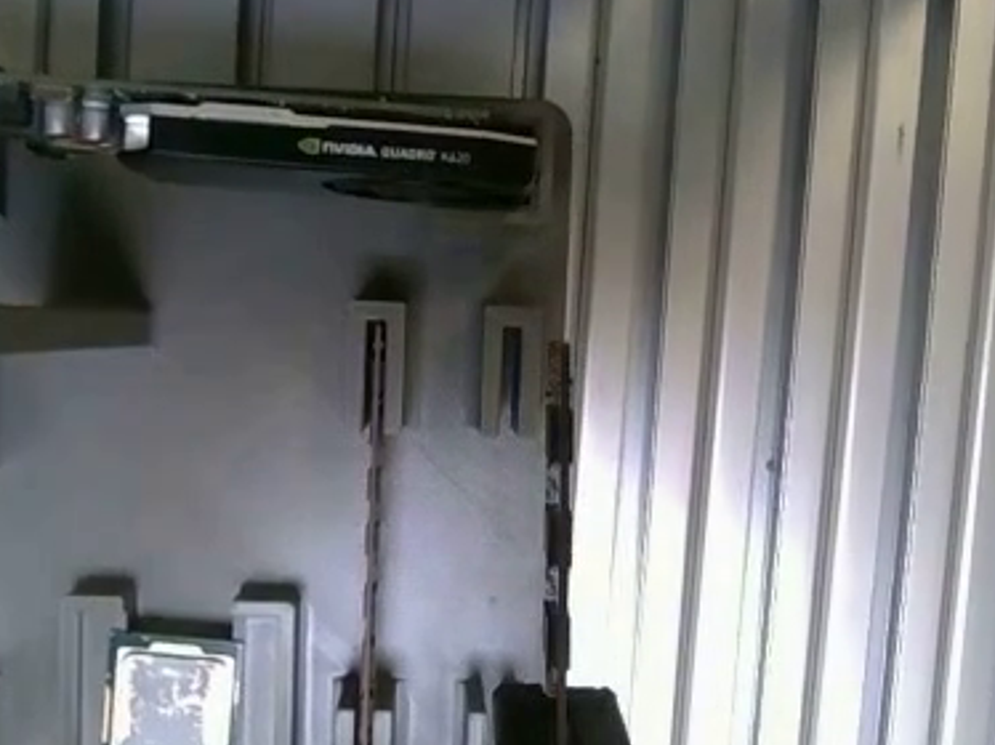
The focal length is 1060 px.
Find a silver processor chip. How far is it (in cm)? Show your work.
Position in the image: (171, 703)
Endpoints: (109, 695), (236, 706)
Span in pixels = sqrt((236 - 109)^2 + (706 - 695)^2) = 127 px
Real span: about 3.5 cm
Depth = focal length * real span / span in pixels = 1060 * 3.5 / 127 = 29.2 cm
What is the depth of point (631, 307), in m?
0.305
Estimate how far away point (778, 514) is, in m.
0.313
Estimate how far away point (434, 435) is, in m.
0.299
